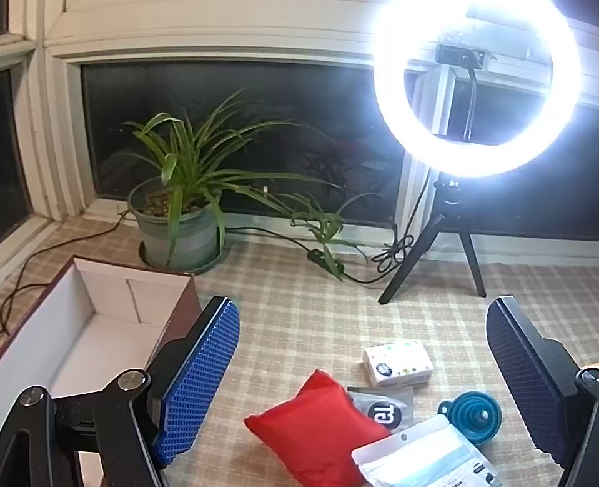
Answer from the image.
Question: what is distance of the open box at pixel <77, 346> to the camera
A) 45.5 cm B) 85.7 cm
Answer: A) 45.5 cm

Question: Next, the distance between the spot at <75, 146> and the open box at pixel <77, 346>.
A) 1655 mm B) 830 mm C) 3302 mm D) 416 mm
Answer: D) 416 mm

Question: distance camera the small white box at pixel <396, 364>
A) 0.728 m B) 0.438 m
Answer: B) 0.438 m

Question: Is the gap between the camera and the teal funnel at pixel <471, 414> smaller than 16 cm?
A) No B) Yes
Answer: A) No

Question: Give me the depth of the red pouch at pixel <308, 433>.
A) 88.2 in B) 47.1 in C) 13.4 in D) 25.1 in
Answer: C) 13.4 in

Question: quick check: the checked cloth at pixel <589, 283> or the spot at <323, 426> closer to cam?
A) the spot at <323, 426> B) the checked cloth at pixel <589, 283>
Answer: A) the spot at <323, 426>

